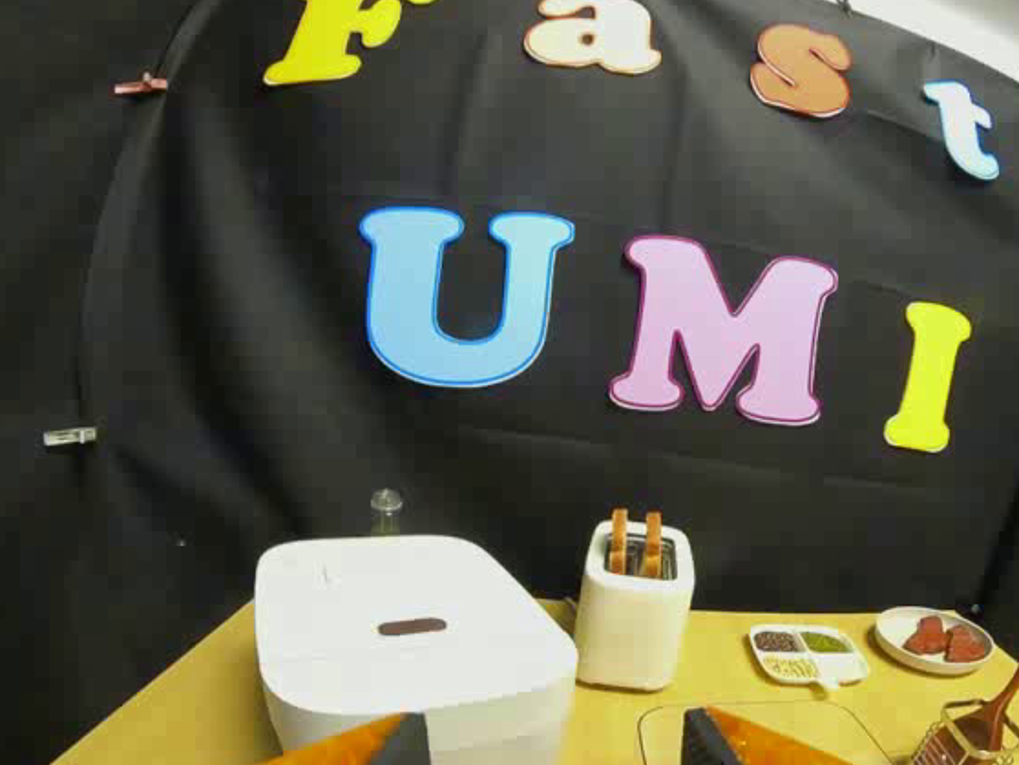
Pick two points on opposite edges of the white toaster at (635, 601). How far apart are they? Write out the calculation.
Actual size ≈ 12.4 cm
Opposite edges: (580, 592), (690, 610)
Size in the image = sqrt((690 - 580)^2 + (610 - 592)^2) = 111 px
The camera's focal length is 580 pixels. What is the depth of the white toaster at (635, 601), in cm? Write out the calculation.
Depth = focal length * actual size / size in the image = 580 * 12.4 / 111 = 64.8 cm
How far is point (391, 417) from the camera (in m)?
0.878
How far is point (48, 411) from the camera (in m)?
0.679
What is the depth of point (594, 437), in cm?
89.1
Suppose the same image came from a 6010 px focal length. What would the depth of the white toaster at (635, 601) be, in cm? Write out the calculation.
Depth = focal length * actual size / size in the image = 6010 * 12.4 / 111 = 671.4 cm
